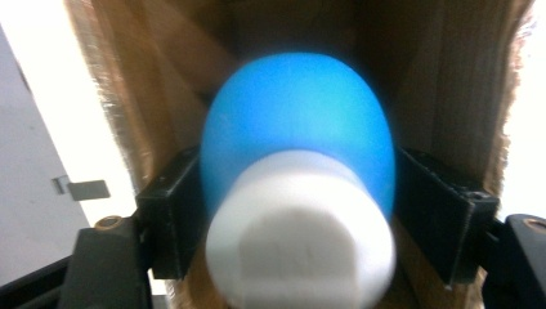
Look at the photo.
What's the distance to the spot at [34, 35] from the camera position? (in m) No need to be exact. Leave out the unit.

0.24

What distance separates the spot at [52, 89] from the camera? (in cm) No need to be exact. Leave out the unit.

26

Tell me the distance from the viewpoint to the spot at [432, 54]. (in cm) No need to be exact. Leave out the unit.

9

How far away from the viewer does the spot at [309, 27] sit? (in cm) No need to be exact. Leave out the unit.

21

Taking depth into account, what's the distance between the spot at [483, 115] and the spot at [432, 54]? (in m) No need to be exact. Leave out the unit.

0.03

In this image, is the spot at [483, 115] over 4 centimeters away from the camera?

Yes

